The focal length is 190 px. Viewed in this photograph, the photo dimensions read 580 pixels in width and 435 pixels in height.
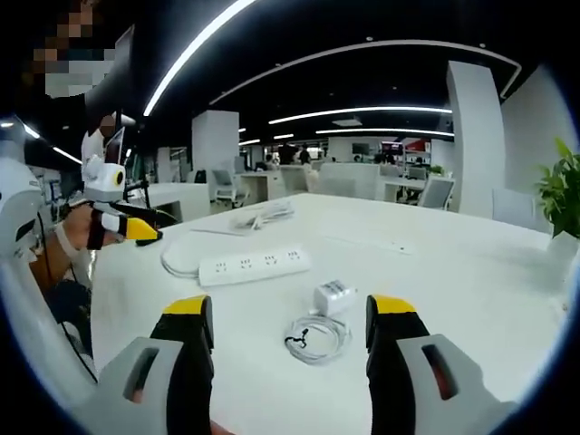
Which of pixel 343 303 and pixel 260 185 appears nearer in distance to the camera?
pixel 343 303

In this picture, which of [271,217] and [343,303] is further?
[271,217]

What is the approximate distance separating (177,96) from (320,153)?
388.0 cm

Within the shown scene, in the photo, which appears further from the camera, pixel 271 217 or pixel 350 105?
pixel 350 105

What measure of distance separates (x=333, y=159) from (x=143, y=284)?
16.034ft

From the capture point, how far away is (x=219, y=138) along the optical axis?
4464 mm

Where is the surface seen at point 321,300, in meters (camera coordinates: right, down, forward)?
(0.041, 0.110, 0.232)

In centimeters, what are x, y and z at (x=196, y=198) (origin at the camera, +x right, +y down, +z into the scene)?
(-111.8, -22.4, 209.4)

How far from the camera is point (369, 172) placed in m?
1.109

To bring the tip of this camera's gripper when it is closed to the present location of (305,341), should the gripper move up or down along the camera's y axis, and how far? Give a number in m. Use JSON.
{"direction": "down", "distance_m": 0.090}

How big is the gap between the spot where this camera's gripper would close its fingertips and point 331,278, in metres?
0.211

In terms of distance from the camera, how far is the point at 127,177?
1166mm

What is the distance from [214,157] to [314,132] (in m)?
2.704

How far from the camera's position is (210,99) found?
366.1 cm

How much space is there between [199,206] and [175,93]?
3.069 meters

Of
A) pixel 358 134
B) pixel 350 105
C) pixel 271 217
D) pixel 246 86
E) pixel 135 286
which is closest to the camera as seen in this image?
pixel 135 286

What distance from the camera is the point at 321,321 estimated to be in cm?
21.8

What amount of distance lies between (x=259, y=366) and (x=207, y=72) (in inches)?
154.43

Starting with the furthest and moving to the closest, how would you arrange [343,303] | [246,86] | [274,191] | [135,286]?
[246,86], [274,191], [135,286], [343,303]

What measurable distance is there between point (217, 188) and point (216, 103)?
2.669m

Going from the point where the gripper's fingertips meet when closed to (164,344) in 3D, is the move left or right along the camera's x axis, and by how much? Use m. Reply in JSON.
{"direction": "left", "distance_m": 0.055}

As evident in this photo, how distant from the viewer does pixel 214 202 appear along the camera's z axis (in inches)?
127.52

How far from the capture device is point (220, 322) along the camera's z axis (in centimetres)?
22.0

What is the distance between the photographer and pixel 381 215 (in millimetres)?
697

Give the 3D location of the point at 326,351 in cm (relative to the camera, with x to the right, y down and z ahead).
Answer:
(4.1, 14.9, 17.1)

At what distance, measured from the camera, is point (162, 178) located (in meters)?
4.439

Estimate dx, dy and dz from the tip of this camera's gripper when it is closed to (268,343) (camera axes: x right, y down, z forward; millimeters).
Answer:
(-36, 95, 62)
